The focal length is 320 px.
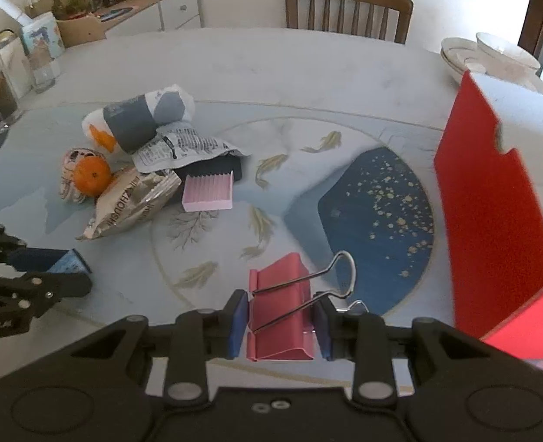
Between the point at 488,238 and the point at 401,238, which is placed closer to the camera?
the point at 488,238

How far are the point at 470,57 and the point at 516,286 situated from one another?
450mm

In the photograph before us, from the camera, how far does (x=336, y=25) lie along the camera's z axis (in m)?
1.035

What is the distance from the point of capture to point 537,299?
11.0cm

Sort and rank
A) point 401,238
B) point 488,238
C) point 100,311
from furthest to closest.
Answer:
point 401,238
point 100,311
point 488,238

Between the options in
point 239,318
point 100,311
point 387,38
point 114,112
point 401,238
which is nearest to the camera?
point 239,318

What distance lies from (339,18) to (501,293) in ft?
3.866

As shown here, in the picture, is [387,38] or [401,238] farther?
[387,38]

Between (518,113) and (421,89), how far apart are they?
0.197 metres

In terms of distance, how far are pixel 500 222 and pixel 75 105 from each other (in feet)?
1.806

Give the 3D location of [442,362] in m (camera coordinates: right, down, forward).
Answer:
(0.039, 0.032, 0.061)

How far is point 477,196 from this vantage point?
0.197m

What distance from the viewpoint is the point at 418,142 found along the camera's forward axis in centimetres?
32.7

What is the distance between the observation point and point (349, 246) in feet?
0.803

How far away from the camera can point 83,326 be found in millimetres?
206

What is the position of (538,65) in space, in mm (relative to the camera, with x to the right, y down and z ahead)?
(406, -241, 324)

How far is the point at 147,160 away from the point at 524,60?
0.541 metres

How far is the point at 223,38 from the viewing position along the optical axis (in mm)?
540

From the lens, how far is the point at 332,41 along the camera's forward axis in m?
0.517

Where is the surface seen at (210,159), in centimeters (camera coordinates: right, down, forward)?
(-5.8, -5.8, 30.0)

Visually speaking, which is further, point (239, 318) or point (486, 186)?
point (486, 186)

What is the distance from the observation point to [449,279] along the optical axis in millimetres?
221

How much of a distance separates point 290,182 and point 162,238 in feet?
0.401
